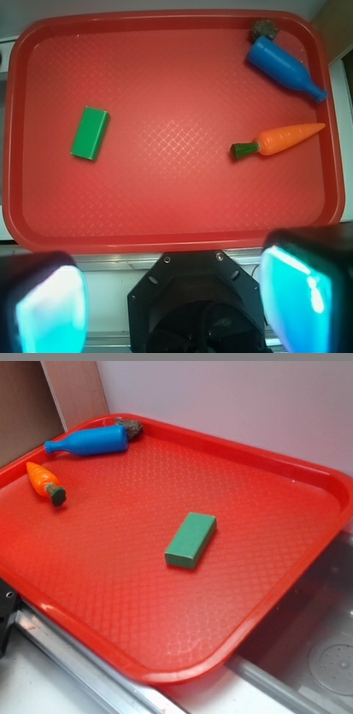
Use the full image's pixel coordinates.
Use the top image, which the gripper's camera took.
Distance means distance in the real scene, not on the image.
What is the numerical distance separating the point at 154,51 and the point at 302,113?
0.687 feet

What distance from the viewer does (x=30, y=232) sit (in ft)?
0.922

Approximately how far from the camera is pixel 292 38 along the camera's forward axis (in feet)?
1.055

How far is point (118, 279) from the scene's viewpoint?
284 millimetres

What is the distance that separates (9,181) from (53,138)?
7.2 cm

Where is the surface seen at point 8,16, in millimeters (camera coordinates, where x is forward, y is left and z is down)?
(286, 217, -207)

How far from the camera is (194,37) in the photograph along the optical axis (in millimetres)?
318

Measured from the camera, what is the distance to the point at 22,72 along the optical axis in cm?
30.1

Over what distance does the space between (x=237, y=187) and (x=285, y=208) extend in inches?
2.56

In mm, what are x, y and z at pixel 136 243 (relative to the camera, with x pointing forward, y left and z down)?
(275, 46, 77)

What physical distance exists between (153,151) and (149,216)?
0.260 feet

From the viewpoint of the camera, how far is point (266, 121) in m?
0.308

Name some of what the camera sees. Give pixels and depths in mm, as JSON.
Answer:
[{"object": "carrot", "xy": [280, 140], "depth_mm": 289}]

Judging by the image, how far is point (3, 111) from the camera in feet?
0.993

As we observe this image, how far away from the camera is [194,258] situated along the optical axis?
27.2cm
